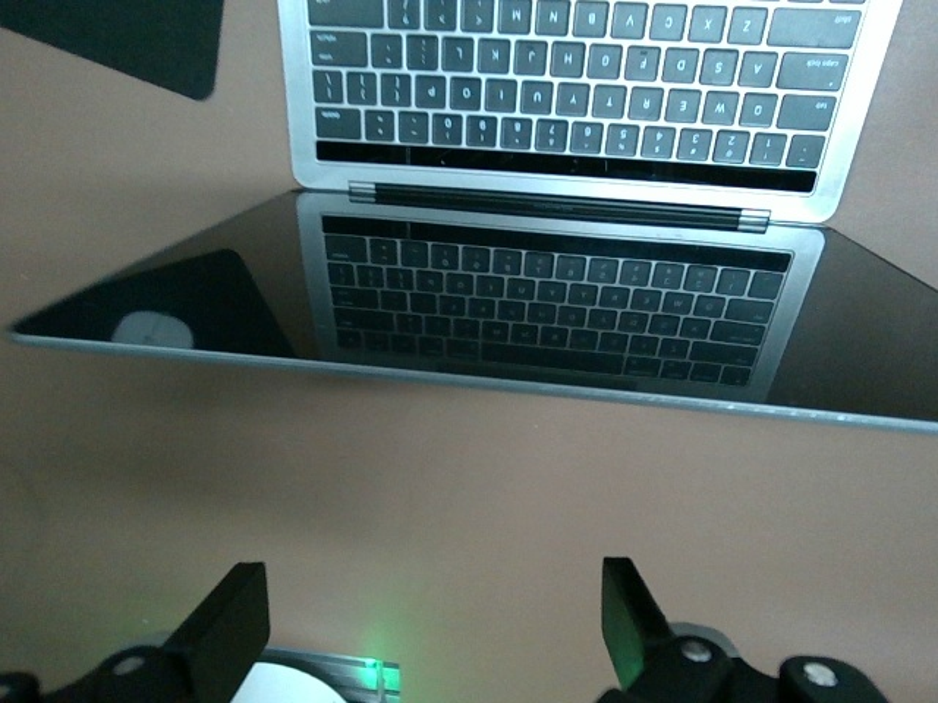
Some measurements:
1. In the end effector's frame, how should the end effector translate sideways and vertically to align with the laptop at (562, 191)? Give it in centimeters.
It's 5.9 cm right and 14.1 cm up.
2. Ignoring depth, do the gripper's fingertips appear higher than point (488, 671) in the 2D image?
Yes.
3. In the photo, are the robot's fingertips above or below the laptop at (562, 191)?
In the photo, the robot's fingertips are below the laptop at (562, 191).
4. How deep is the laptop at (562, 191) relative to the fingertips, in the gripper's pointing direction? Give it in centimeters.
It's 16.4 cm.
